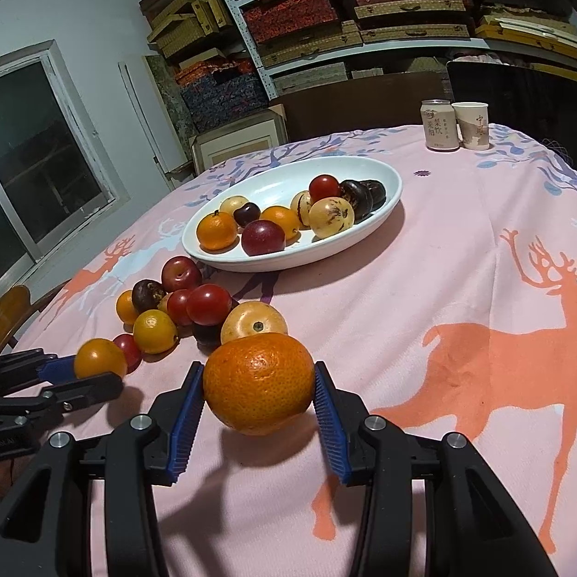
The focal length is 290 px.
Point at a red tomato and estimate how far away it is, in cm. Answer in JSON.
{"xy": [210, 304], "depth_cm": 18.8}
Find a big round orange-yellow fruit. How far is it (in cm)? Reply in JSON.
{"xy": [258, 379], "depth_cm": 9.8}
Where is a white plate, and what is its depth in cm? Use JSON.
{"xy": [271, 187], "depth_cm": 40.0}
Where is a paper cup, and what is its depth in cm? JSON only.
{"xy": [471, 114], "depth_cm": 30.0}
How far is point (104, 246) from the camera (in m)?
1.319
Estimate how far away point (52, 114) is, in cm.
97.5
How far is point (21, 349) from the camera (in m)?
0.331
